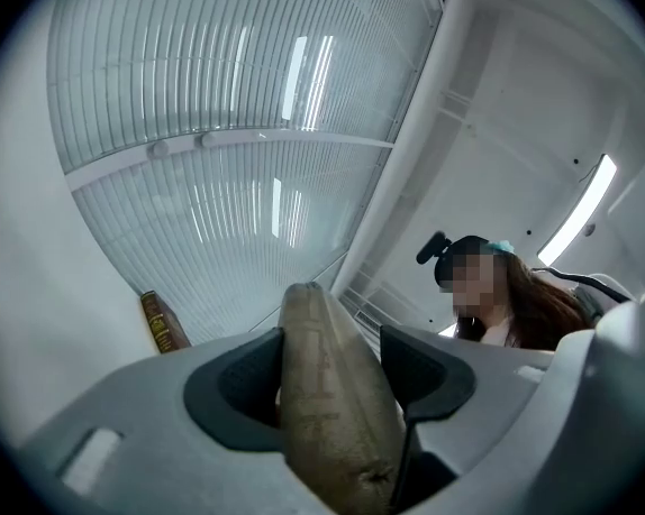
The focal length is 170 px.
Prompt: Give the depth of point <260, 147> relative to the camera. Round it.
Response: 41 centimetres

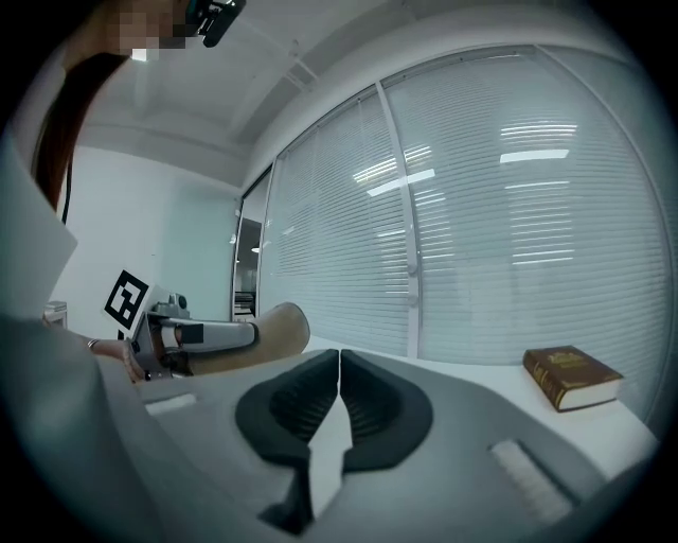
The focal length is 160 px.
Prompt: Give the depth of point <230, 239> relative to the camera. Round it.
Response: 186 centimetres

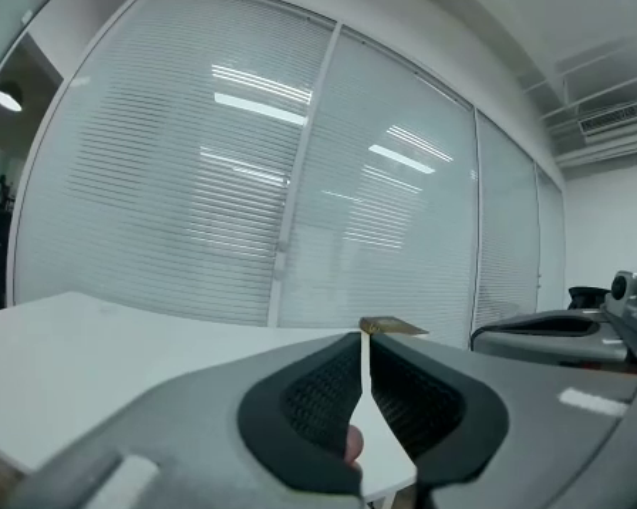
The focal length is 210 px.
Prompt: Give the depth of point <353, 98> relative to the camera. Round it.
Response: 87 centimetres

